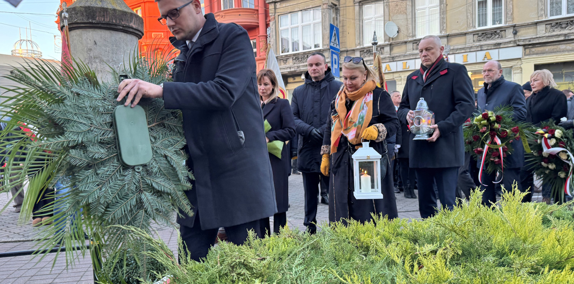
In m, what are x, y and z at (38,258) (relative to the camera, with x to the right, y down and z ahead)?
(-2.84, 1.33, 4.73)

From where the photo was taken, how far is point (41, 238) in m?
1.63

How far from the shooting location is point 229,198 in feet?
6.70

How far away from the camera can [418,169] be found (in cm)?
431

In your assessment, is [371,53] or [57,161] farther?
[371,53]

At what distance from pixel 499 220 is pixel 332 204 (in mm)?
2318

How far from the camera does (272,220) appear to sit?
19.3 ft

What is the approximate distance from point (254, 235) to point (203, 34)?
3.42 ft

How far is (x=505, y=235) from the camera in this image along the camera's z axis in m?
1.53

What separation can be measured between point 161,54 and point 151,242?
1.12m

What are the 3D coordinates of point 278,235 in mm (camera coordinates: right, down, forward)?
(-37, 397, 1757)

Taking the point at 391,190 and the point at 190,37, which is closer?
the point at 190,37

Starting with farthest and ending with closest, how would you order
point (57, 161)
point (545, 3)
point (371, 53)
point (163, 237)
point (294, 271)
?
point (371, 53) → point (545, 3) → point (163, 237) → point (57, 161) → point (294, 271)

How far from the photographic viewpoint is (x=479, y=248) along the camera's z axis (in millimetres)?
1421

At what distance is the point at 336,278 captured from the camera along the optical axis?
1.19 meters

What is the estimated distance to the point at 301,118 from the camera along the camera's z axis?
16.9ft

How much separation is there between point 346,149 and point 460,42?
17.3 meters

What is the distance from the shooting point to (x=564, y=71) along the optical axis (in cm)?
1670

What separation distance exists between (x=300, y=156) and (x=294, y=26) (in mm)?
20392

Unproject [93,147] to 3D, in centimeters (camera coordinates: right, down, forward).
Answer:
(-75, 2, 161)

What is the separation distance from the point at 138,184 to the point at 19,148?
1.59 ft

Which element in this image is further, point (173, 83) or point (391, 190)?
point (391, 190)

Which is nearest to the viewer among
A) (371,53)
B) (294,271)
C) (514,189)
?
(294,271)
